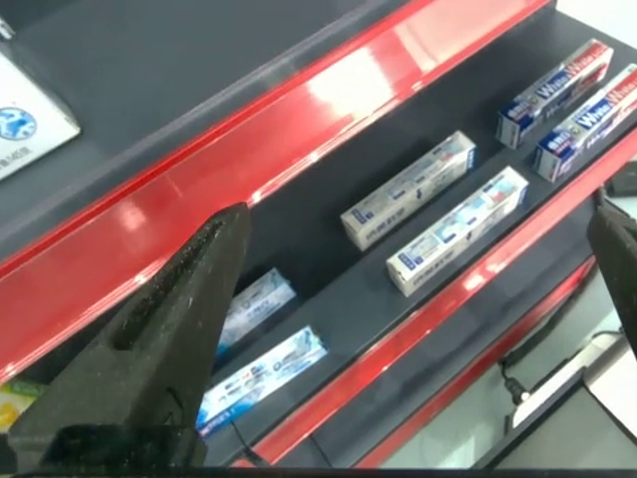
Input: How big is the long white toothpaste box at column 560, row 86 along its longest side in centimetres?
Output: Estimated 24.3 centimeters.
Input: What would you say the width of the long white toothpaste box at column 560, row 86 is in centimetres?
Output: Something like 6.0 centimeters.
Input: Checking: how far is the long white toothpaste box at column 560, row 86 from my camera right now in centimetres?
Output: The depth is 67.7 centimeters.
